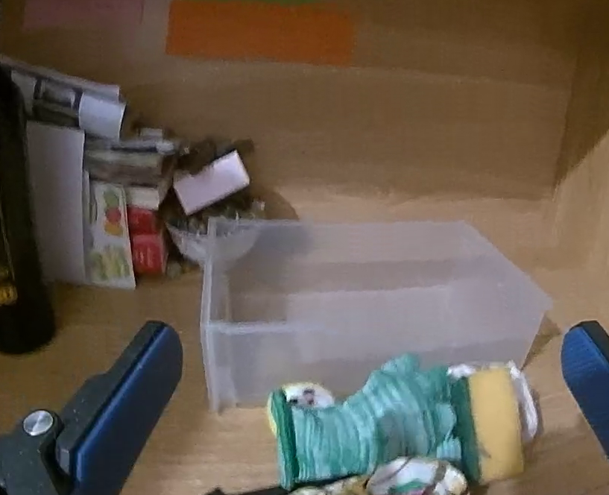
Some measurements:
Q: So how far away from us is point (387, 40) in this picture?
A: 0.472 m
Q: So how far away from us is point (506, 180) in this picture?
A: 0.576 m
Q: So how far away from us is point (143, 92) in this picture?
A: 0.458 m
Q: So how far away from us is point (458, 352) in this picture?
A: 0.317 m
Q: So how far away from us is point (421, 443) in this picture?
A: 0.228 m
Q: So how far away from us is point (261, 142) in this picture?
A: 0.505 m
